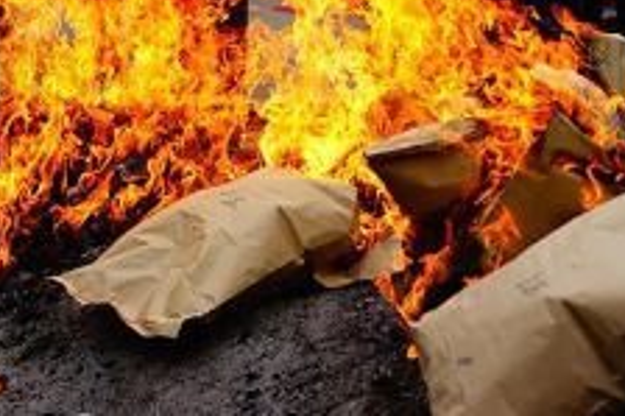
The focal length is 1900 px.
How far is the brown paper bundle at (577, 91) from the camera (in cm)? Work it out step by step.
Edge pixels: (534, 65), (619, 126)
Physical size ≈ 26.6 cm
Size in pixels = sqrt((619 - 534)^2 + (126 - 65)^2) = 105 px
Depth = focal length * physical size / size in pixels = 1900 * 26.6 / 105 = 481.3 cm
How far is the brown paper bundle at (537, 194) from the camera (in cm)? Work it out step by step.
Edge pixels: (591, 142), (506, 253)
Physical size ≈ 31.2 cm
Size in pixels = sqrt((591 - 506)^2 + (253 - 142)^2) = 140 px
Depth = focal length * physical size / size in pixels = 1900 * 31.2 / 140 = 423.4 cm
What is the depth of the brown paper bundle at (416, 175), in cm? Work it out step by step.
Edge pixels: (369, 168), (480, 129)
Physical size ≈ 27.7 cm
Size in pixels = sqrt((480 - 369)^2 + (168 - 129)^2) = 118 px
Depth = focal length * physical size / size in pixels = 1900 * 27.7 / 118 = 446.0 cm
